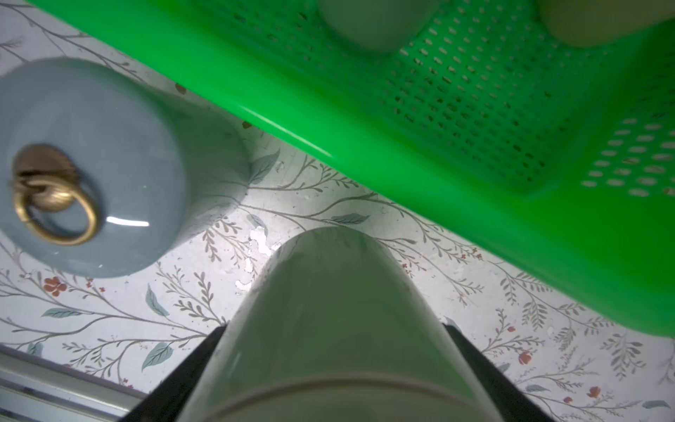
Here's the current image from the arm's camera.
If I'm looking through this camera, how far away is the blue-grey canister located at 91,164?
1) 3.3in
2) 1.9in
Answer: 1
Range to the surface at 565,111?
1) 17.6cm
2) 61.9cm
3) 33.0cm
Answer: 1
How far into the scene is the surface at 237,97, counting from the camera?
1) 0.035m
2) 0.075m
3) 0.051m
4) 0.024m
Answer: 2
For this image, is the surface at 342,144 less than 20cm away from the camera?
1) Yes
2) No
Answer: 1
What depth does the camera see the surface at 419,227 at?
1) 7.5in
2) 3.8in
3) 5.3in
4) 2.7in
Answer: 1
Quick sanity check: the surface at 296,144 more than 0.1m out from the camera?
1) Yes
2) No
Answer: 2
